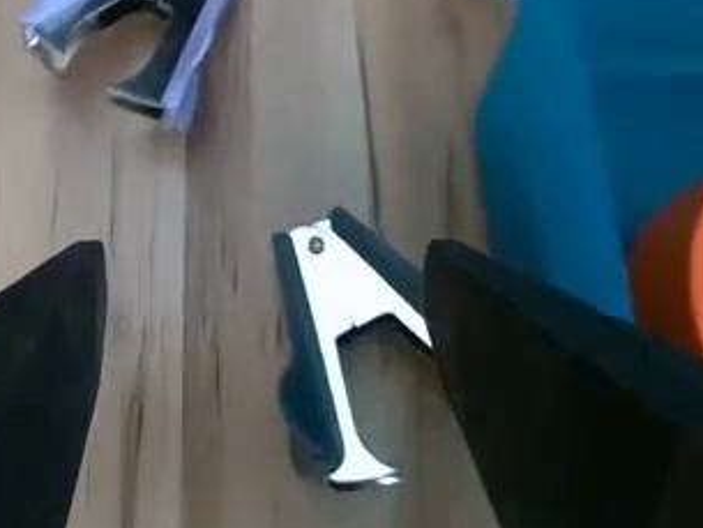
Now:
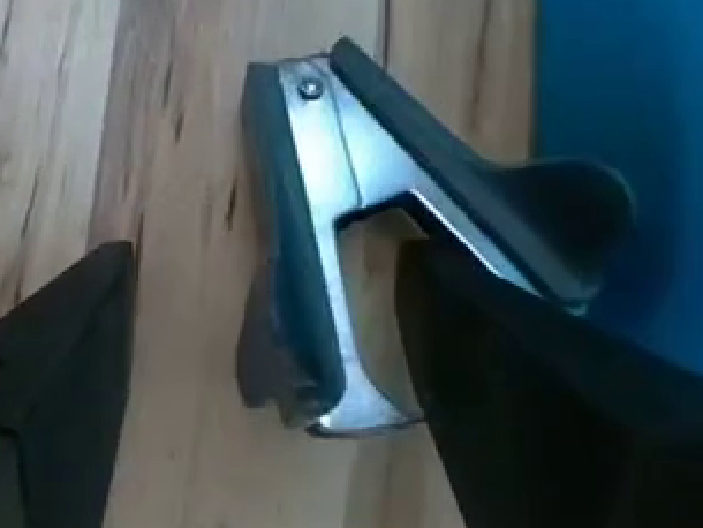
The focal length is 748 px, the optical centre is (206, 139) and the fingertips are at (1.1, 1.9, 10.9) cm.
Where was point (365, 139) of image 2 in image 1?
[357, 277]
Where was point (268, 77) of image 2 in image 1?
[284, 241]
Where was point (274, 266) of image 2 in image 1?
[291, 368]
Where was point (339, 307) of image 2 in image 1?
[340, 394]
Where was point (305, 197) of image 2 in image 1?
[312, 321]
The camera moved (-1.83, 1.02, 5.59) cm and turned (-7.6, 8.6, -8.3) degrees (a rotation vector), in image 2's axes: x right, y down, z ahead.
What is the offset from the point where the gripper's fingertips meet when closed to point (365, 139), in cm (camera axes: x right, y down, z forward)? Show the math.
Same point in image 1: (357, 277)
Lens distortion: small
Without the rotation = (357, 277) rotated by (7.6, -8.6, 8.3) degrees = (228, 187)
Disparity in x = 228 - 365 = -137 px
Pixels from centre = 228 - 206 = 22 px
Depth = (focal length * move right - pixels from centre * move ahead) / disparity = (748 * (-1.83) - 22 * 5.59) / (-137) = (-1368.84 - 122.98) / (-137) = -1491.82 / (-137) = 10.9 cm
Right of the camera = (x - centre x) * depth / focal length = (365 - 206) * 10.9 / 748 = 2.3 cm
Down from the camera = (y - centre y) * depth / focal length = (139 - 139) * 10.9 / 748 = 0.0 cm
From the fingertips = (right, down, depth) - fingertips = (2.3, 0.0, 10.9) - (1.1, 1.9, 10.9) = (1.2, -1.9, 0.0) cm
Is that point where the fingertips would close? maybe
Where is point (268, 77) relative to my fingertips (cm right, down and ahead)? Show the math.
Same point in image 1: (284, 241)
Lens distortion: small
Without the rotation = (284, 241) rotated by (7.6, -8.6, 8.3) degrees = (163, 143)
Disparity in x = 163 - 268 = -105 px
Pixels from centre = 163 - 206 = -43 px
Depth = (focal length * move right - pixels from centre * move ahead) / disparity = (748 * (-1.83) - (-43) * 5.59) / (-105) = (-1368.84 - (-240.37)) / (-105) = -1128.47 / (-105) = 10.7 cm
Right of the camera = (x - centre x) * depth / focal length = (268 - 206) * 10.7 / 748 = 0.9 cm
Down from the camera = (y - centre y) * depth / focal length = (77 - 139) * 10.7 / 748 = -0.9 cm
From the fingertips = (right, down, depth) - fingertips = (0.9, -0.9, 10.7) - (1.1, 1.9, 10.9) = (-0.2, -2.8, -0.2) cm
Is that point where the fingertips would close? no
